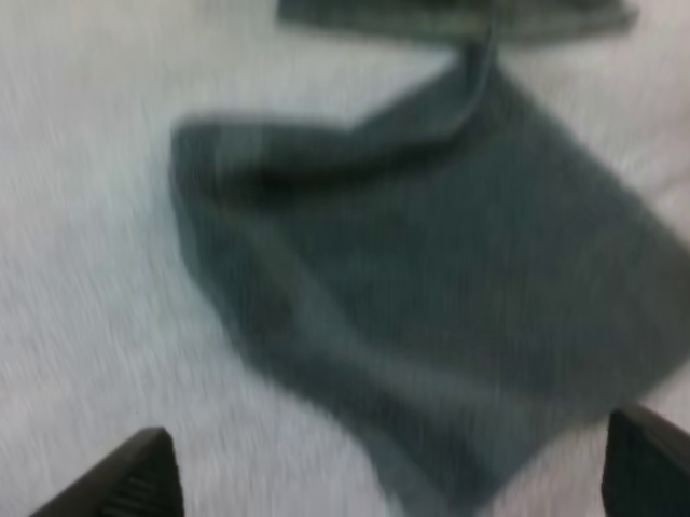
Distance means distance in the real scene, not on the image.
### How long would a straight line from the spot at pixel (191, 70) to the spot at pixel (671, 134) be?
31.6 centimetres

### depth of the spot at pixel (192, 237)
34.4 centimetres

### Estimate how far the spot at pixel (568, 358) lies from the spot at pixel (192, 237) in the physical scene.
21.0 centimetres

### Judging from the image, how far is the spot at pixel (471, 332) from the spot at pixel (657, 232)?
14.6 centimetres

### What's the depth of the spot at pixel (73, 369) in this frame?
30.3 centimetres

